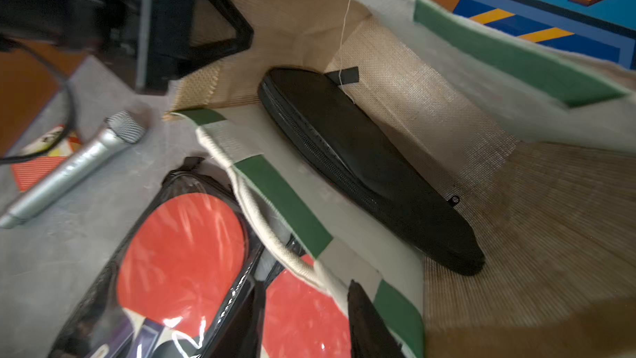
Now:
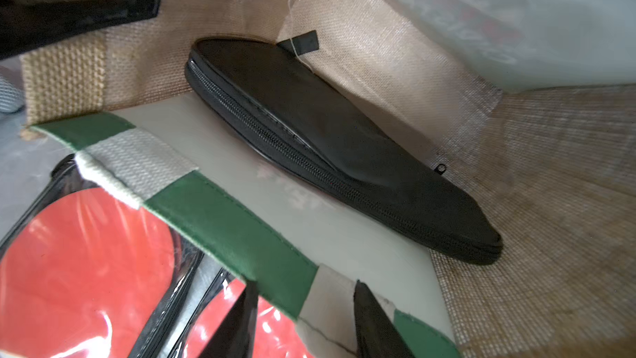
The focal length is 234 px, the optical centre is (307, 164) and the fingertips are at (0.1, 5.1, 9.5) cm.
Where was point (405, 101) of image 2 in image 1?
[429, 135]
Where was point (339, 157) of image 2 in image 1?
[360, 170]
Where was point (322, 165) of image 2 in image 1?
[345, 173]
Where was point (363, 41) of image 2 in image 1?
[397, 80]
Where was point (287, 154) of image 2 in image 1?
[321, 160]
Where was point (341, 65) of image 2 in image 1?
[376, 97]
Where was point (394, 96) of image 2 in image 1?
[419, 129]
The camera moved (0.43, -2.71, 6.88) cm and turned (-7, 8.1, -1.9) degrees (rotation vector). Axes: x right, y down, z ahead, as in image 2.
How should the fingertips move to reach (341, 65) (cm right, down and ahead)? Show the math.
Same point in image 1: (376, 97)
Lens distortion: small
With the camera's turn undone = (376, 97) rotated by (7, -8.1, 1.9) degrees = (346, 69)
Parallax in x = 346 - 341 = 5 px, too small to triangulate
Estimated depth ~ 27.9 cm
Right of the camera ~ 4.0 cm
Down from the camera ~ -11.0 cm
Offset = (right, down, depth) - fingertips = (4.0, -11.0, 27.9) - (0.1, 5.1, 9.5) = (3.9, -16.1, 18.4) cm
Between the fingers? no
